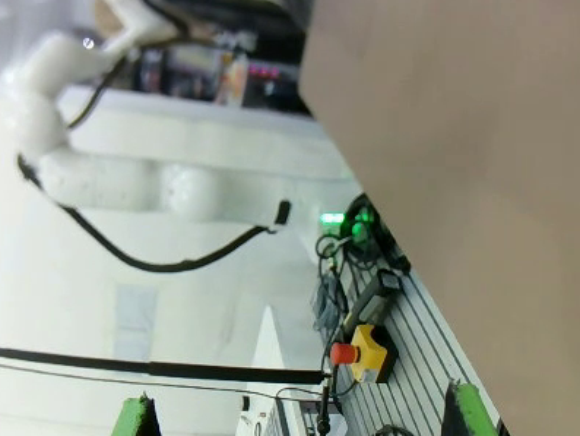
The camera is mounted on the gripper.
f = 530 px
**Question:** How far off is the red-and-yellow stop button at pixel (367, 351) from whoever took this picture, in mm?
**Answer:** 881

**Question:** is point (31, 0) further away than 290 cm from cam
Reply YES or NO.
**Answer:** NO

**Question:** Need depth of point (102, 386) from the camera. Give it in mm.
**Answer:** 2338

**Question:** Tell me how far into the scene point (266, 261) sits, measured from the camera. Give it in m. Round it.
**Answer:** 2.16

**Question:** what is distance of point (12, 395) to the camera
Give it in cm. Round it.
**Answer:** 227

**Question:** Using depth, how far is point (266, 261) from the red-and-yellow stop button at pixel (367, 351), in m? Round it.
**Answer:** 1.30

